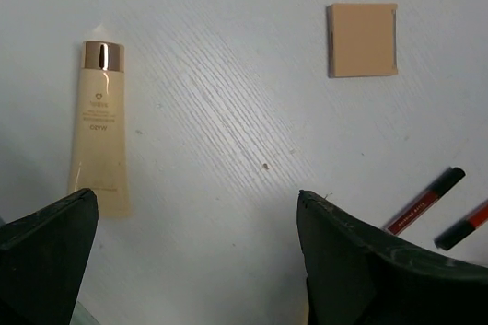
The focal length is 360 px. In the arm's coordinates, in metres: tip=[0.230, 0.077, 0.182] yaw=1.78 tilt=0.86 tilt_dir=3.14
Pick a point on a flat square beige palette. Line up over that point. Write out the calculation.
Flat square beige palette: pixel (363, 38)
Where the gripper would land: (157, 166)
Error right in the picture ≈ 0.191 m
Error up in the picture ≈ 0.119 m
Picture right, in the arm's axes = (cos(yaw), sin(yaw)) = (cos(1.78), sin(1.78)) = (-0.208, 0.978)
Picture up, in the arm's axes = (-sin(yaw), cos(yaw)) = (-0.978, -0.208)
Move = error right * picture right + error up * picture up = 0.191 * (-0.208, 0.978) + 0.119 * (-0.978, -0.208) = (-0.156, 0.162) m
New position = tip + move = (0.230, 0.077) + (-0.156, 0.162) = (0.074, 0.239) m
Length of the move = sqrt((-0.156)^2 + 0.162^2) = 0.225 m
Lined up before moving (within 0.02 m)? 0.225 >= 0.02, so no
